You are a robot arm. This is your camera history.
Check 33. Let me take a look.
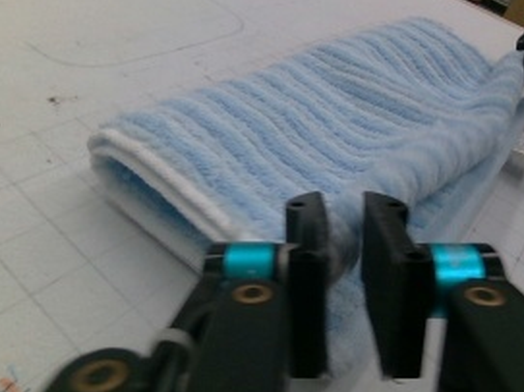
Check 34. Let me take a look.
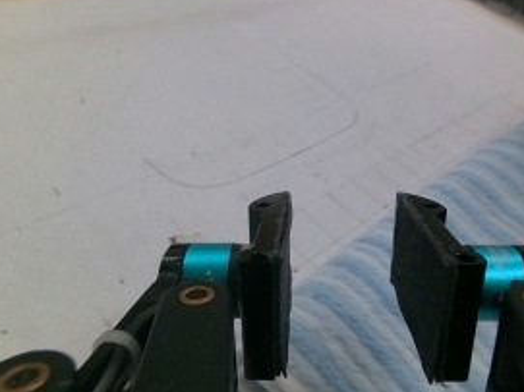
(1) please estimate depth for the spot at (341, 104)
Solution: about 283 mm
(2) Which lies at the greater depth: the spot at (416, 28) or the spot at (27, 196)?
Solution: the spot at (416, 28)
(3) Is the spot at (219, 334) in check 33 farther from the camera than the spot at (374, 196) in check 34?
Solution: no
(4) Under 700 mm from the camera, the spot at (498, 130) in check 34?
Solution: yes
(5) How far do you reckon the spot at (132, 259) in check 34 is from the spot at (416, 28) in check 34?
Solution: about 375 mm
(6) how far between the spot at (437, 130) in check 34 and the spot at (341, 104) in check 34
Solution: about 69 mm
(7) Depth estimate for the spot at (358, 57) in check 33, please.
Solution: about 224 mm
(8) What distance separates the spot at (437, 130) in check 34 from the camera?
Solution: about 280 mm
